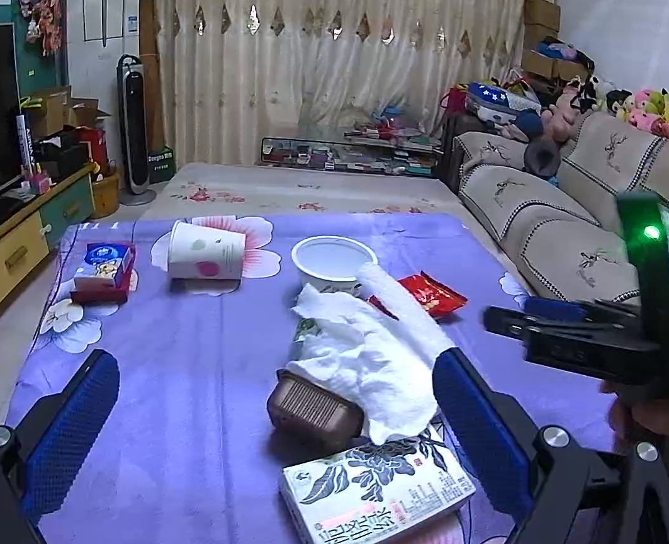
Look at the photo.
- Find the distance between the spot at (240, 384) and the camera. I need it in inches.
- I'd say 13.4 in.
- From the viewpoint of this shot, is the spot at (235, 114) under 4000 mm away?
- yes
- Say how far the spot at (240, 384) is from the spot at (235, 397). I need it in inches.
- Close to 0.6 in.
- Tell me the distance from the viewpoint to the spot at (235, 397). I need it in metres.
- The camera is 0.326 m from the spot at (235, 397).
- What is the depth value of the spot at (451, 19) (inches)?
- 95.0 in.
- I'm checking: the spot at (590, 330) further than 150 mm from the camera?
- yes
